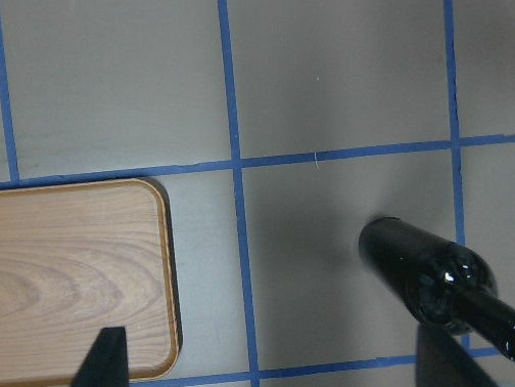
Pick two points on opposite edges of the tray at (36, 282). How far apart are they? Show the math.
True size ≈ 22.3 cm
Edges: (26, 188), (44, 386)
Apparent size = sqrt((44 - 26)^2 + (386 - 188)^2) = 199 px
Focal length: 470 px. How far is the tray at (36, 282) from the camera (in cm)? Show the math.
Depth = focal length * true size / apparent size = 470 * 22.3 / 199 = 52.7 cm
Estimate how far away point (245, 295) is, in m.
0.527
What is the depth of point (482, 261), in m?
0.372
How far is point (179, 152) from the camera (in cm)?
51.6
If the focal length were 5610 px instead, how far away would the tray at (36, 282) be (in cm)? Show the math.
Depth = focal length * true size / apparent size = 5610 * 22.3 / 199 = 628.7 cm
